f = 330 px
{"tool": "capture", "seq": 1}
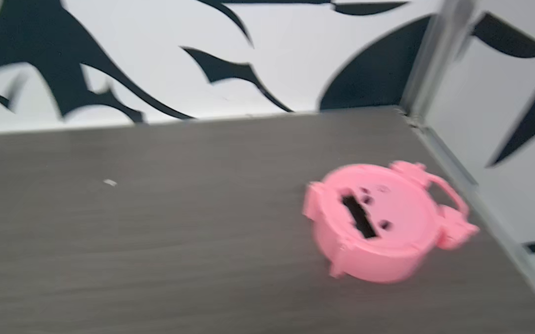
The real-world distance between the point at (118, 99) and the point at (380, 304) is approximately 41.6 centimetres.
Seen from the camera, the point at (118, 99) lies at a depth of 47.4 centimetres.
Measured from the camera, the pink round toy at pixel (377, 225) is 28.7 centimetres away.
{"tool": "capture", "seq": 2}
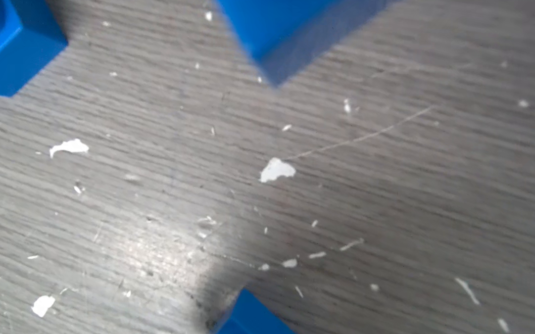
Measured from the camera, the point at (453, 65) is 9.4 centimetres away.
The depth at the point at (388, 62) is 9.7 centimetres.
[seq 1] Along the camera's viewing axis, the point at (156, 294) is 27.5 centimetres out.
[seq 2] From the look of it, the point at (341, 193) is 10.1 centimetres from the camera.
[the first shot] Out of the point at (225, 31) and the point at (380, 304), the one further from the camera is the point at (225, 31).
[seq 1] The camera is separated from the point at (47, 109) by 46.7 centimetres.
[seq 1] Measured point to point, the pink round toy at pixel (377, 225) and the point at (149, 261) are 20.6 centimetres apart.
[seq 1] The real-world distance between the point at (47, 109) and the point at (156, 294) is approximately 34.4 centimetres.
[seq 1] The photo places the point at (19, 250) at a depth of 30.0 centimetres.
